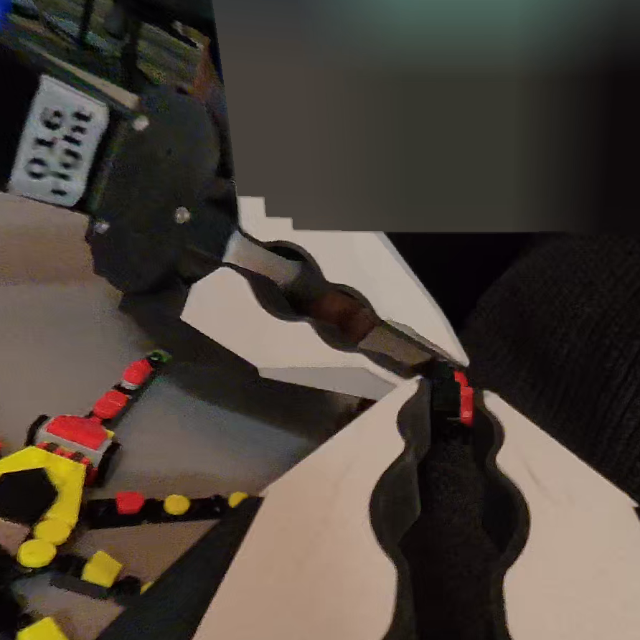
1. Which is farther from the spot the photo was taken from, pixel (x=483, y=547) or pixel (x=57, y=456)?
Farther: pixel (x=57, y=456)
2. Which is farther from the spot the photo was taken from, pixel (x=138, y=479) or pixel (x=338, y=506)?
Farther: pixel (x=138, y=479)
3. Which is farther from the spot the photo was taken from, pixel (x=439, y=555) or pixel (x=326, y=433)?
Farther: pixel (x=326, y=433)
